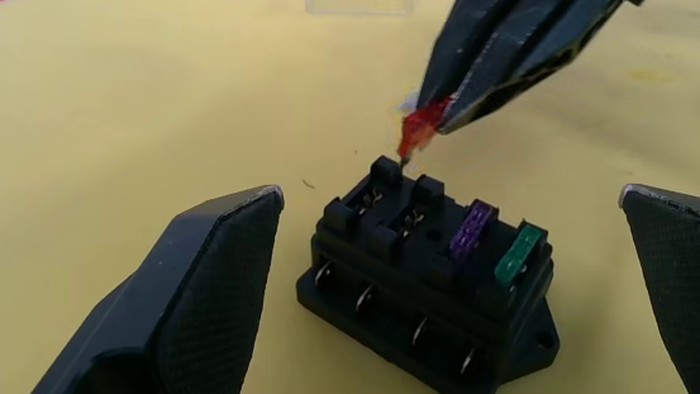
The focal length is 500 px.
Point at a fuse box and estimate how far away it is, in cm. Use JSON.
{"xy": [431, 290], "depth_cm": 13.0}
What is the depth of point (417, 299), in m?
0.133
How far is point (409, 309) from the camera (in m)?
0.137
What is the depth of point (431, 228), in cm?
14.5
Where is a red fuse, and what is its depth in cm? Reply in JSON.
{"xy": [418, 129], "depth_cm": 13.7}
